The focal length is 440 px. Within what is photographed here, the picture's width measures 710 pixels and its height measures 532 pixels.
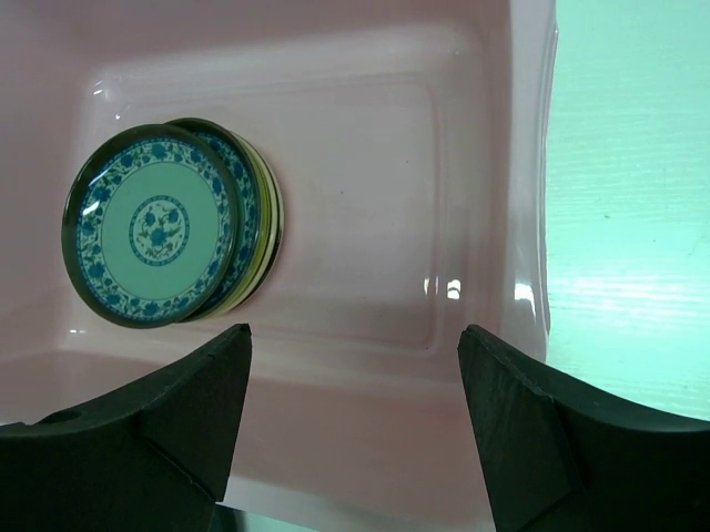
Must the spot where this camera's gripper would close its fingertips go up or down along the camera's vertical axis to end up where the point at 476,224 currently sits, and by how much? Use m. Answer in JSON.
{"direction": "up", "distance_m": 0.054}

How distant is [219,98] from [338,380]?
25.4cm

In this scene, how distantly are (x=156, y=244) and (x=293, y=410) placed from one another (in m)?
0.16

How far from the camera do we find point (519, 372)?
3.90 inches

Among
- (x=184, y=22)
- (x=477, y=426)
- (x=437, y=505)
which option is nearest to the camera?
(x=477, y=426)

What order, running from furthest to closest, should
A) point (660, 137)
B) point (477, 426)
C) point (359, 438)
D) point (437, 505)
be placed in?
point (660, 137), point (359, 438), point (437, 505), point (477, 426)

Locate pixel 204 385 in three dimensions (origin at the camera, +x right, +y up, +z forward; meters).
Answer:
(-0.038, -0.027, 0.104)

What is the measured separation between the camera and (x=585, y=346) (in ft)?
0.91

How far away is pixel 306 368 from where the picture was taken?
0.33 m

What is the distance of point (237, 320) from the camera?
0.35 m

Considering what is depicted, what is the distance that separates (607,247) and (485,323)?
9.1 cm

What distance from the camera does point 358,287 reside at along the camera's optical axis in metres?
0.32

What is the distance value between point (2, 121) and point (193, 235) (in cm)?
19.8

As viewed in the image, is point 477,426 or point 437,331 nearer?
point 477,426

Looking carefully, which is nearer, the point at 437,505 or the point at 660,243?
the point at 437,505

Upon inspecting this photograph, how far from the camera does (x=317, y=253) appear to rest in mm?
334

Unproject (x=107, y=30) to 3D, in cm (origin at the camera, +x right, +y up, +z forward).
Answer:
(-20.9, 19.7, 35.2)

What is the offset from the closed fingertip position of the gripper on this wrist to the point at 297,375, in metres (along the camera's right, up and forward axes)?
(-0.047, -0.058, 0.185)

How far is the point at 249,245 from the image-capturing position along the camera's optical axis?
11.84 inches

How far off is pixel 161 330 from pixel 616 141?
1.232ft

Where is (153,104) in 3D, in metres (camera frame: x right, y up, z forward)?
(-0.188, 0.150, 0.388)

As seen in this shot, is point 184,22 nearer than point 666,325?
No

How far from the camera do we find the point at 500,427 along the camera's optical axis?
0.354 ft

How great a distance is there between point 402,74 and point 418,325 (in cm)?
18.3

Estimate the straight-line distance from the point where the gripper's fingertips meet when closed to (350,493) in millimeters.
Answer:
85

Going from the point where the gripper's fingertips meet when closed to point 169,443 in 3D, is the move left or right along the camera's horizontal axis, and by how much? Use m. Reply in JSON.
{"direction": "left", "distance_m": 0.035}

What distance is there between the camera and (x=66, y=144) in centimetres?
39.7
